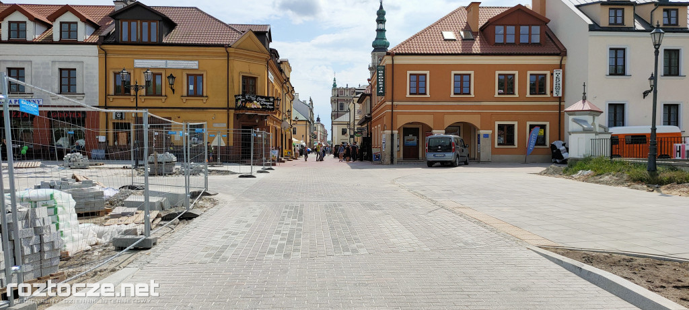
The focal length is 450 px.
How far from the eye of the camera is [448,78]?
32.7 meters

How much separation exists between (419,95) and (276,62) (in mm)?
15473

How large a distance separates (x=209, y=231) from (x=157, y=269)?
2.37 metres

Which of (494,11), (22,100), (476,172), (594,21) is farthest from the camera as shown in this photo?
(494,11)

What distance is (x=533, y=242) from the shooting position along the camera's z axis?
677 centimetres

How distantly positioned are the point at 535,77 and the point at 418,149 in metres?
9.95

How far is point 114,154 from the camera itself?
315 inches

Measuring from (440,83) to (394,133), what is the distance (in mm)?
4847

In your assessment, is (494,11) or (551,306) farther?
(494,11)

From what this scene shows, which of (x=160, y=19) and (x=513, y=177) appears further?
(x=160, y=19)

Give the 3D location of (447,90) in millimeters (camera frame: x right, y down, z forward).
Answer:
(7460, -4641, 32812)

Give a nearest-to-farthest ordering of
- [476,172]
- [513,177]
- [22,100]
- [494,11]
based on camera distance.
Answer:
[22,100], [513,177], [476,172], [494,11]

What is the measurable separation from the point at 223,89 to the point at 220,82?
546mm

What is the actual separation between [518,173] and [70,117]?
2022 centimetres

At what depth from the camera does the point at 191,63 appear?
31.8 meters

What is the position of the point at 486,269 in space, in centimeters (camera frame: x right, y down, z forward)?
(172, 138, 548)

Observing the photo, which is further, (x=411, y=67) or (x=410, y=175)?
(x=411, y=67)

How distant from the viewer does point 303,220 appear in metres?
8.90

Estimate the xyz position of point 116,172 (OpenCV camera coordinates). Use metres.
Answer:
(-4.87, 0.37, 9.69)

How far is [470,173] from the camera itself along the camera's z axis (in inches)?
862

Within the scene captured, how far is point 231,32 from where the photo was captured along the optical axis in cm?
3319

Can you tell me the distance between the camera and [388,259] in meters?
5.93

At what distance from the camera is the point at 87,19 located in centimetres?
3216
